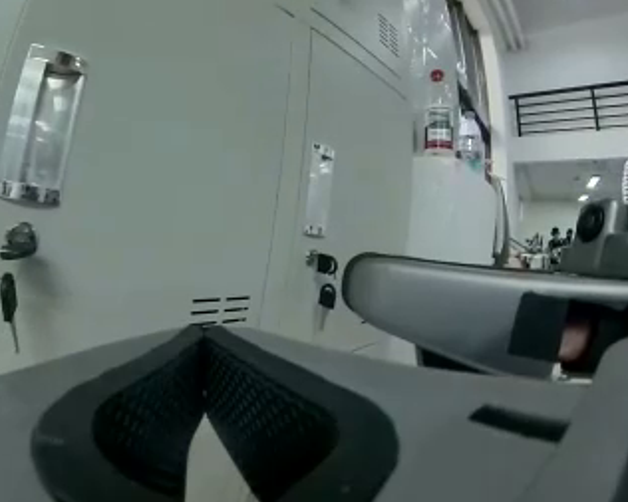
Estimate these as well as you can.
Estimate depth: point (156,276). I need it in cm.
Maybe 21.8 cm.

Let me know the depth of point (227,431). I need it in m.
0.100 m from the camera.

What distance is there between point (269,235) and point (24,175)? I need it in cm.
About 22.6 cm, straight-line.

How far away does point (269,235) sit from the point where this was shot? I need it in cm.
The camera is 30.6 cm from point (269,235).

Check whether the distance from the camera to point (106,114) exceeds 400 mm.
no

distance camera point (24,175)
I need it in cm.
The depth is 12.6 cm.

